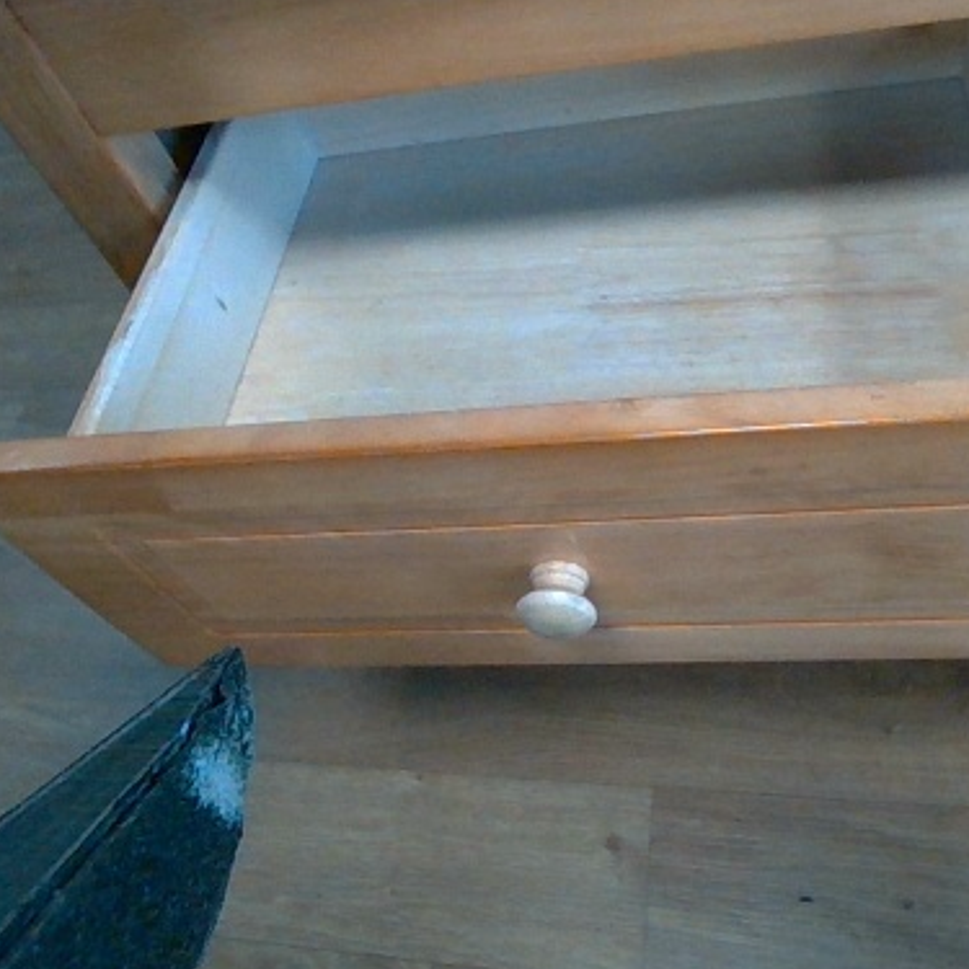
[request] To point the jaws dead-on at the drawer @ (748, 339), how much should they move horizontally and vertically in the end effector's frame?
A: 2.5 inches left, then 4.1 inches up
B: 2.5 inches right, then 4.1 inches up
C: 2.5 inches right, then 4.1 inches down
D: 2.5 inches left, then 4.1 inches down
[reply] C: 2.5 inches right, then 4.1 inches down
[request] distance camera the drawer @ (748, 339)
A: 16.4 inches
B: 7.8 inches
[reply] A: 16.4 inches
